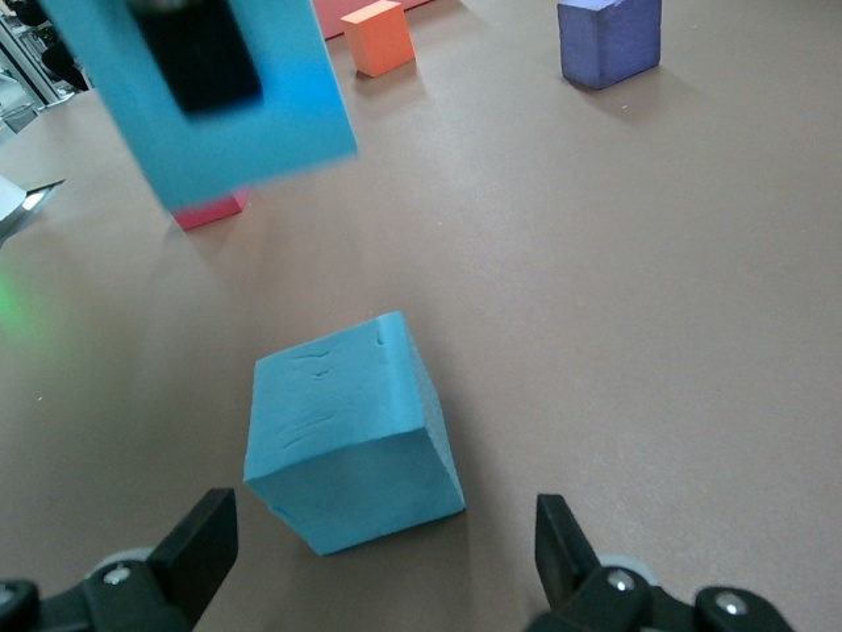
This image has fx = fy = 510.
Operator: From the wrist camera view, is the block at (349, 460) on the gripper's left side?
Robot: yes
